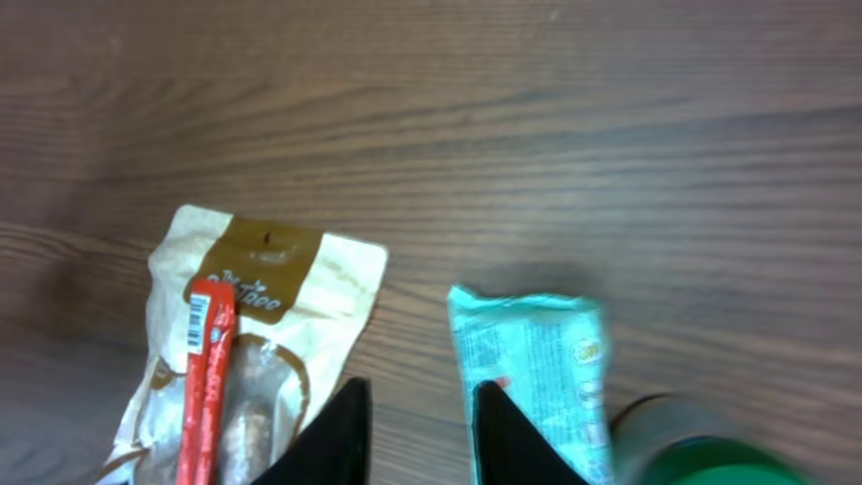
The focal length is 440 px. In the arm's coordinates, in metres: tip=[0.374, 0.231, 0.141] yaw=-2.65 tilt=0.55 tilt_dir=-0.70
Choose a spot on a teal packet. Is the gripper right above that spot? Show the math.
Teal packet: at (531, 342)
Spot straight below the gripper: (483, 331)
Offset right in the image ≈ 0.023 m
Offset up in the image ≈ -0.004 m
Image right, in the arm's axes = (cos(yaw), sin(yaw)) = (cos(-2.65), sin(-2.65)) = (-0.882, -0.472)
Image up, in the arm's axes = (-sin(yaw), cos(yaw)) = (0.472, -0.882)
Move = offset right * image right + offset up * image up = 0.023 * (-0.882, -0.472) + (-0.004) * (0.472, -0.882) = (-0.022, -0.007) m
Target = tip + move = (0.374, 0.231) + (-0.022, -0.007) = (0.352, 0.224) m
Distance to move = sqrt((-0.022)^2 + (-0.007)^2) = 0.023 m
Lined up (within 0.02 m)? 0.023 >= 0.02, so no
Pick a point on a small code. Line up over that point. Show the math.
Small code: at (198, 302)
Spot straight below the gripper: (483, 331)
Offset right in the image ≈ -0.161 m
Offset up in the image ≈ 0.011 m
Image right, in the arm's axes = (cos(yaw), sin(yaw)) = (cos(-2.65), sin(-2.65)) = (-0.882, -0.472)
Image up, in the arm's axes = (-sin(yaw), cos(yaw)) = (0.472, -0.882)
Move = offset right * image right + offset up * image up = -0.161 * (-0.882, -0.472) + 0.011 * (0.472, -0.882) = (0.147, 0.066) m
Target = tip + move = (0.374, 0.231) + (0.147, 0.066) = (0.521, 0.297) m
Distance to move = sqrt(0.147^2 + 0.066^2) = 0.161 m
Lined up before moving (within 0.02 m)? 0.161 >= 0.02, so no
